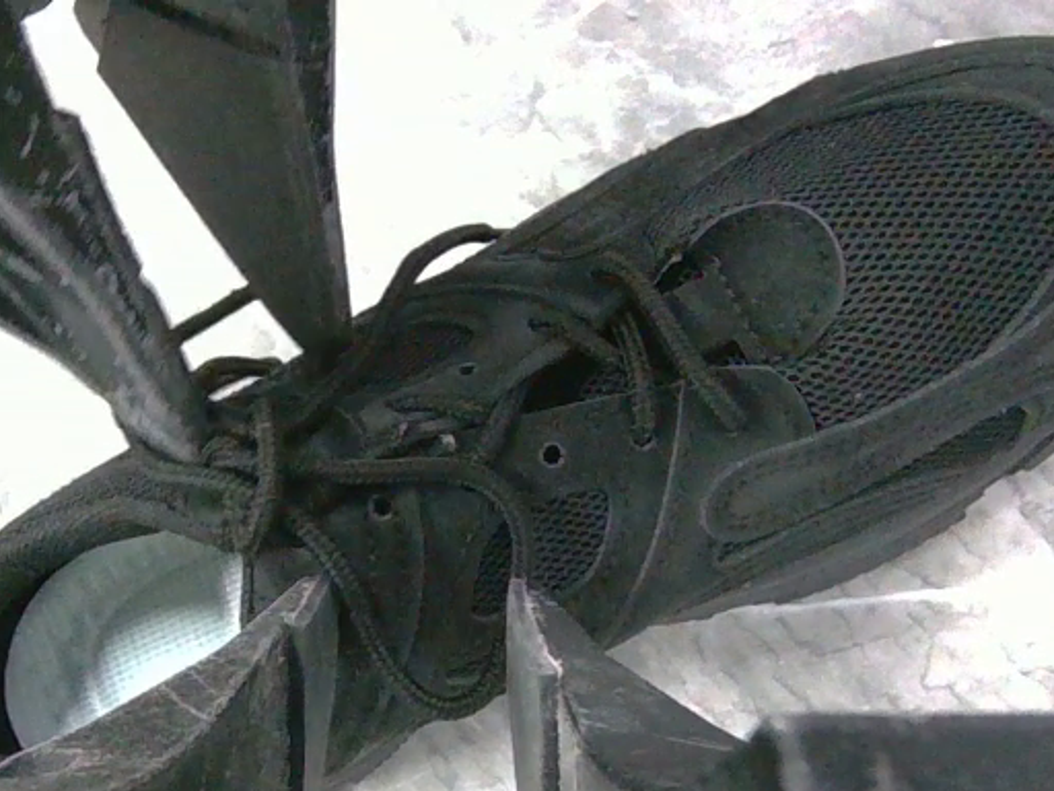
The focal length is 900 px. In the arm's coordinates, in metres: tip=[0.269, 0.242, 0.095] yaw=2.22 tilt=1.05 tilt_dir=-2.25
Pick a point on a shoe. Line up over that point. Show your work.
Shoe: at (711, 390)
Where the gripper would land: (433, 602)
Offset right in the image ≈ 0.047 m
Offset up in the image ≈ 0.034 m
Image right, in the arm's axes = (cos(yaw), sin(yaw)) = (cos(2.22), sin(2.22)) = (-0.605, 0.797)
Image up, in the arm's axes = (-sin(yaw), cos(yaw)) = (-0.797, -0.605)
Move = offset right × image right + offset up × image up = 0.047 × (-0.605, 0.797) + 0.034 × (-0.797, -0.605) = (-0.056, 0.017) m
New position = tip + move = (0.269, 0.242) + (-0.056, 0.017) = (0.213, 0.259) m
Length of the move = √((-0.056)² + 0.017²) = 0.059 m
Already lined up (within 0.02 m)? 0.059 ≥ 0.02, so no
